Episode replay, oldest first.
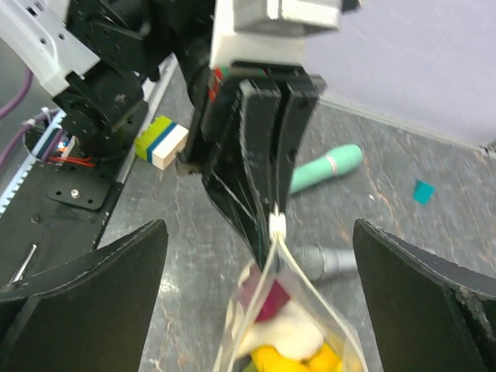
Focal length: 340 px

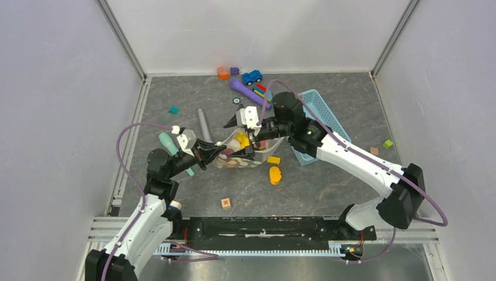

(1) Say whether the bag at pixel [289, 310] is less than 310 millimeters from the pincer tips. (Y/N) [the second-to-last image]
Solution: Y.
